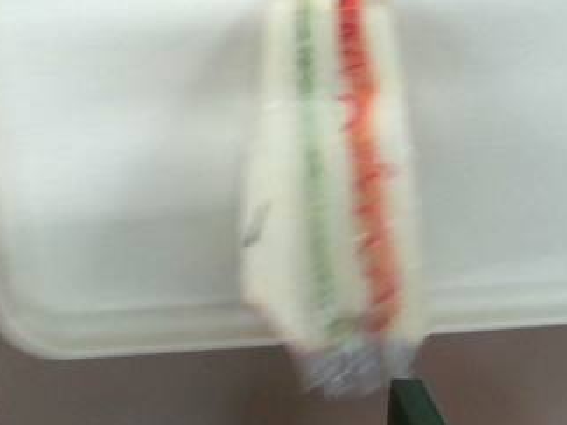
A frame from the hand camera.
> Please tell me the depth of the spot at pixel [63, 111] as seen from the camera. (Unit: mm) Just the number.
286
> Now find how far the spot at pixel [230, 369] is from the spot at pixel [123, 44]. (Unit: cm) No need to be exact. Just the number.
17
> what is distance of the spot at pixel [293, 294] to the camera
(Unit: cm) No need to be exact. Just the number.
23
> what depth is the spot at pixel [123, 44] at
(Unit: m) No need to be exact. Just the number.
0.28
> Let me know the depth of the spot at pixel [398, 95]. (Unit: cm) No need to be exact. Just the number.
25
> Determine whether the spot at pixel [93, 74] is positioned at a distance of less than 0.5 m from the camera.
Yes.
